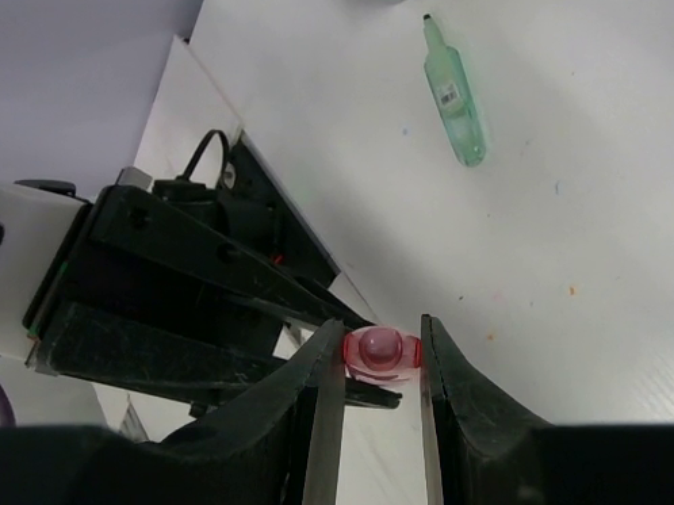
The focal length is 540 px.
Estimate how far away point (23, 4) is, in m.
0.522
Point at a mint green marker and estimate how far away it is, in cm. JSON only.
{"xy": [444, 69], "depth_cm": 36.9}
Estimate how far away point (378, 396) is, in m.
0.206
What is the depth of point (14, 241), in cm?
18.0
